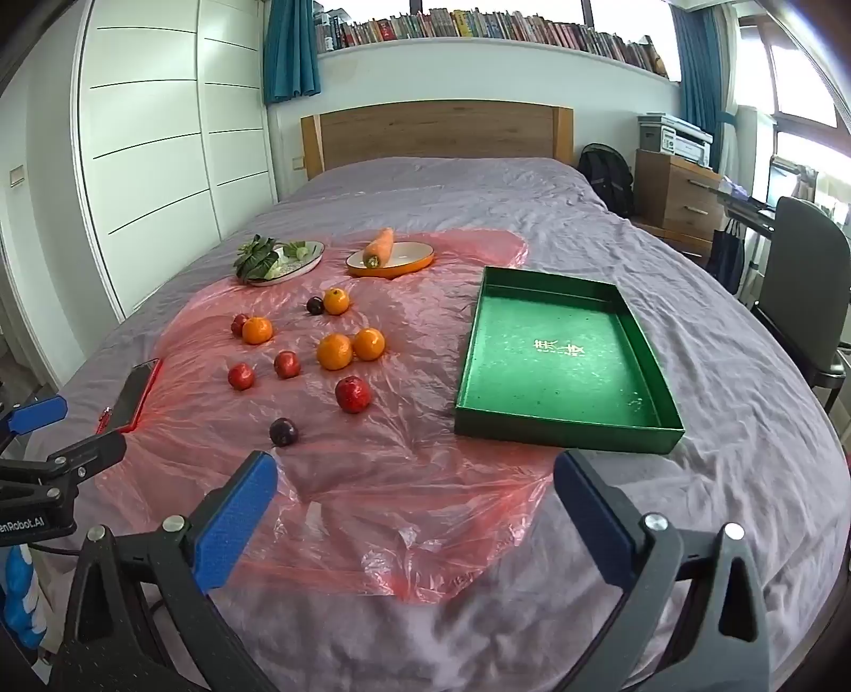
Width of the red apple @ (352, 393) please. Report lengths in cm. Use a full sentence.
The real-world width of the red apple @ (352, 393) is close to 3.4 cm.
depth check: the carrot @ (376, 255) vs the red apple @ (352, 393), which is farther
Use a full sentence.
When the carrot @ (376, 255) and the red apple @ (352, 393) are compared by camera distance, the farther is the carrot.
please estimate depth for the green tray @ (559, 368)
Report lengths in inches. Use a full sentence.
Along the camera's viewing axis, the green tray @ (559, 368) is 13.5 in out.
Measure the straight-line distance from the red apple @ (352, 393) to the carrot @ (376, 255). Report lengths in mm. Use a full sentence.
The red apple @ (352, 393) and the carrot @ (376, 255) are 336 mm apart.
